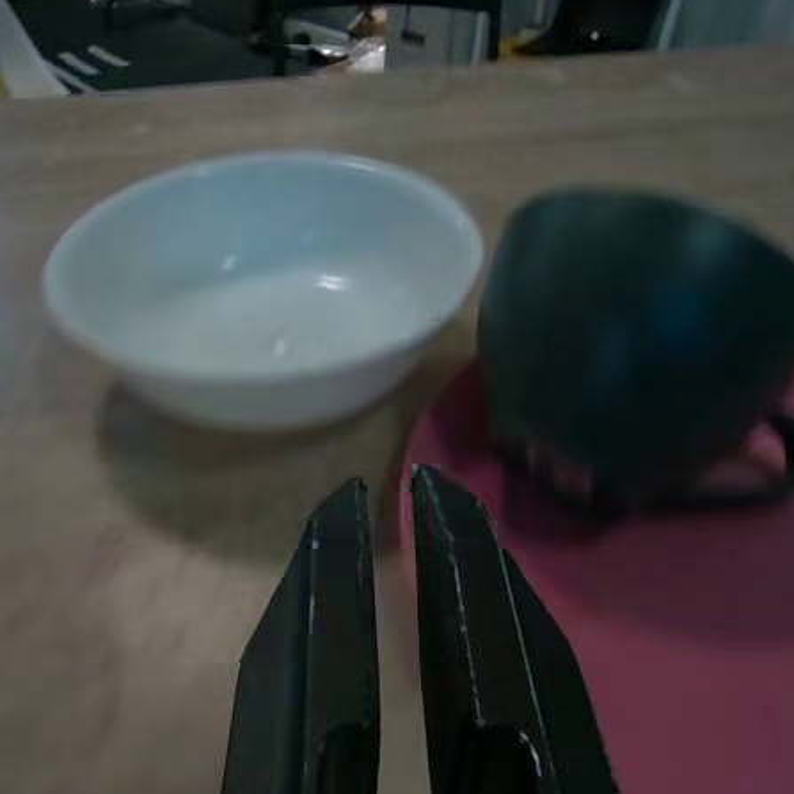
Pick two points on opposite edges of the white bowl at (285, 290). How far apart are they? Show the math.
Physical size ~ 13.8 cm
Endpoints: (45, 290), (469, 290)
Apparent size = 469 - 45 = 424 px
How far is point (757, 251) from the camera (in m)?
0.171
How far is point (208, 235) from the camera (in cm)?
30.3
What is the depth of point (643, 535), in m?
0.210
